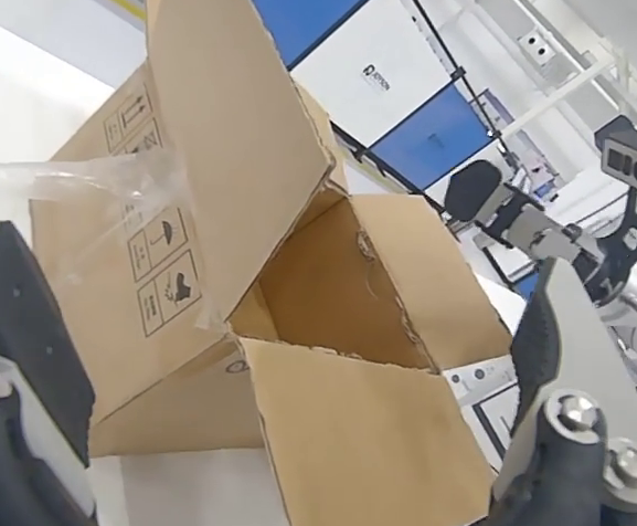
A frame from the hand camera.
The range from the camera to the box located at <186, 118> is 30.5 cm.
The camera is separated from the point at <475, 45> by 742.7 cm.
Between the box located at <186, 118> and the point at <544, 3>, the distance is 877.0 cm.
